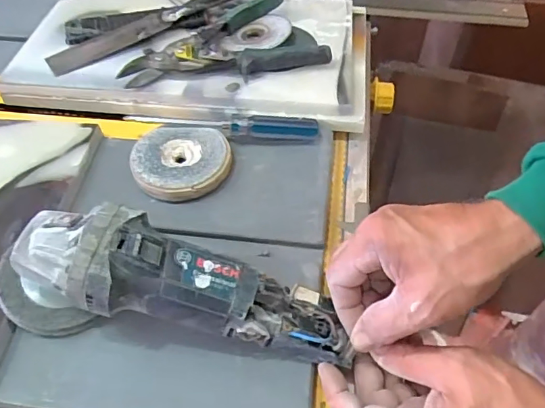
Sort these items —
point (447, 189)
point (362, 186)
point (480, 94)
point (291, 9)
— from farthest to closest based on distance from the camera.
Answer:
1. point (447, 189)
2. point (480, 94)
3. point (291, 9)
4. point (362, 186)

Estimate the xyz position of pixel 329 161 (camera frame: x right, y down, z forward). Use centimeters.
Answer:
(6.2, -4.6, 51.3)

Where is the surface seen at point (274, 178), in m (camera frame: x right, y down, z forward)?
(0.002, -0.026, 0.492)

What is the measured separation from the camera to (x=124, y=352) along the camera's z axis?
1.236 ft

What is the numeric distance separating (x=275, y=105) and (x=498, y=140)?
0.641 meters

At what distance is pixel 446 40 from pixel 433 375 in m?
0.991

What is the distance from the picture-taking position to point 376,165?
102.4 cm

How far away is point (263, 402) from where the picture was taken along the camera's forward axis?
0.351 m

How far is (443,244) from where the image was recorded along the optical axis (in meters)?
0.297

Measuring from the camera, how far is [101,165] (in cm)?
50.0

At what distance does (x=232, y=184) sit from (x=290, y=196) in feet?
0.199

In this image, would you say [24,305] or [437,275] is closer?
[437,275]

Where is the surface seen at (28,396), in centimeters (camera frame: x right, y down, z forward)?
(-18.1, 14.3, 35.1)

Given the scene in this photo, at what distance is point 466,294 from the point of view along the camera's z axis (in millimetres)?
292

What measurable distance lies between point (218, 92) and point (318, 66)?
12.2 cm

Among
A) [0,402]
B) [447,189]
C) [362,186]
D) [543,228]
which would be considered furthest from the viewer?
[447,189]

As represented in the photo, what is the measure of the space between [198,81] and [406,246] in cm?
33.6

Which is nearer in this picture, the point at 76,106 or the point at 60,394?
the point at 60,394

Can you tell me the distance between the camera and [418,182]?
1.043 meters

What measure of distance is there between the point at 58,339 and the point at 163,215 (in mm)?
142

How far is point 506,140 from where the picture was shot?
971 millimetres

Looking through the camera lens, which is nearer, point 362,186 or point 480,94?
point 362,186

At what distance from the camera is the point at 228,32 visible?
590 mm
